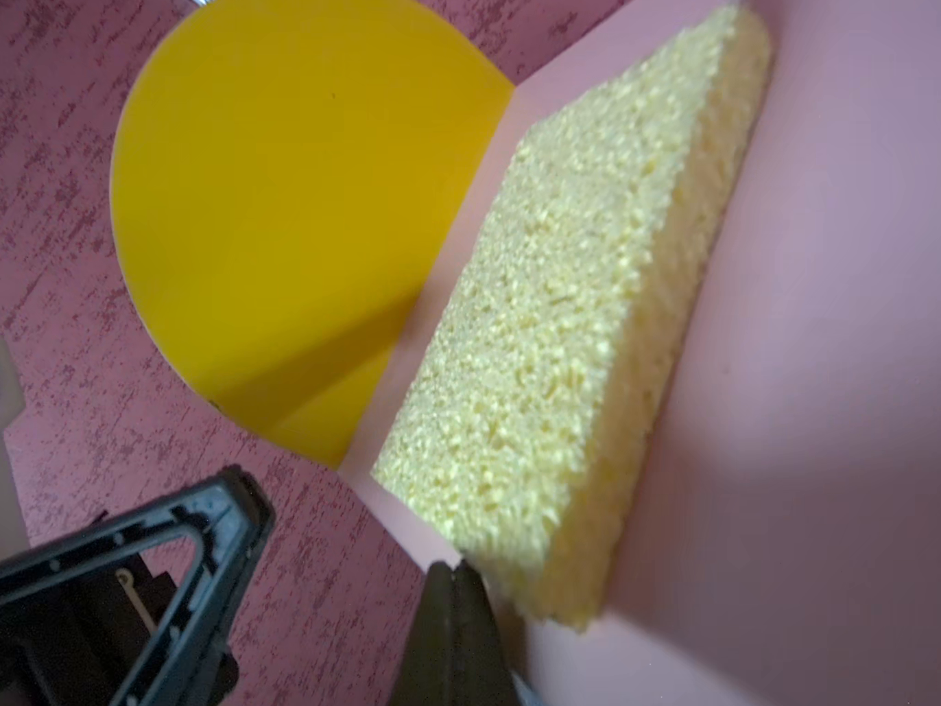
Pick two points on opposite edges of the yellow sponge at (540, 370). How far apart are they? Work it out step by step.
Real span ≈ 11.3 cm
Edge pixels: (478, 568), (638, 64)
Apparent span = √((638 − 478)² + (568 − 64)²) = 529 px
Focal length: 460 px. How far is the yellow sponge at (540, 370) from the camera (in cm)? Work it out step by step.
Depth = focal length × real span / apparent span = 460 × 11.3 / 529 = 9.8 cm
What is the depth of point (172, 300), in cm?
17.3
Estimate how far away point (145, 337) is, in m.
0.486
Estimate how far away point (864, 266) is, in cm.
6.8
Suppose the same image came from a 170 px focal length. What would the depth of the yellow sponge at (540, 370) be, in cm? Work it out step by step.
Depth = focal length × real span / apparent span = 170 × 11.3 / 529 = 3.6 cm
